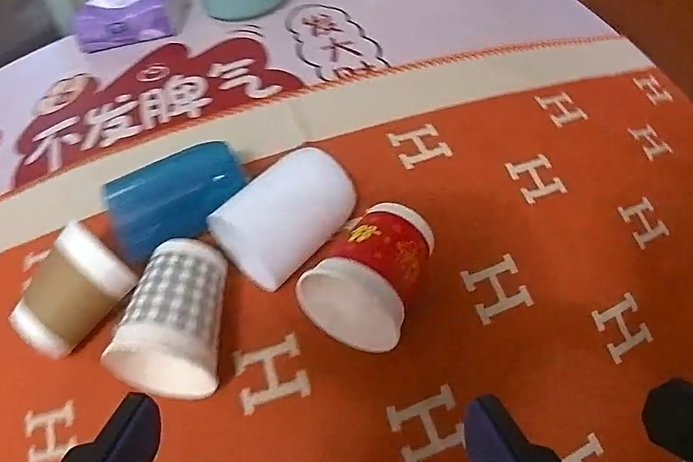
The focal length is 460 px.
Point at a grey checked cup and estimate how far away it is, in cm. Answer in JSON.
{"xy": [170, 316], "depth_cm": 26.5}
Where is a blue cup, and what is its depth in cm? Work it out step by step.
Pixel: (170, 197)
Opposite edges: (111, 230), (243, 171)
Size in pixels = √((243 - 111)² + (230 - 171)²) = 145 px
Actual size ≈ 10.6 cm
Depth = focal length · actual size / size in pixels = 460 · 10.6 / 145 = 33.6 cm
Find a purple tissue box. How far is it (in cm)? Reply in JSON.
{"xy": [126, 13], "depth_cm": 49.0}
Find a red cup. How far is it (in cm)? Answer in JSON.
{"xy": [373, 273], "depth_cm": 26.9}
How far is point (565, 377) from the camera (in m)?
0.29
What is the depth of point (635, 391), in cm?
28.0
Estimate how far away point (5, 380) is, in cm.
31.4
